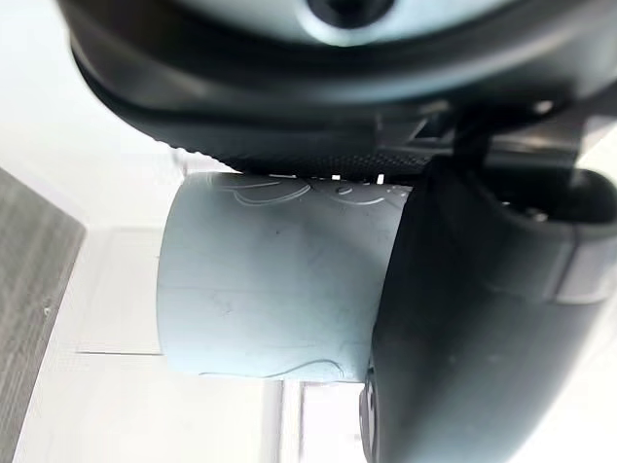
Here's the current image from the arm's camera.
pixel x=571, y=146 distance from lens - 0.044 m.
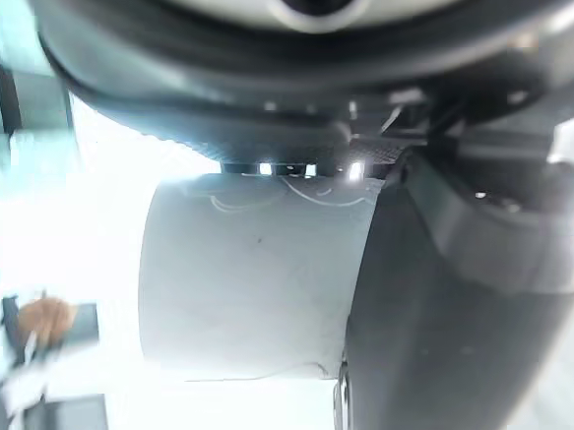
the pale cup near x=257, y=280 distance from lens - 0.076 m.
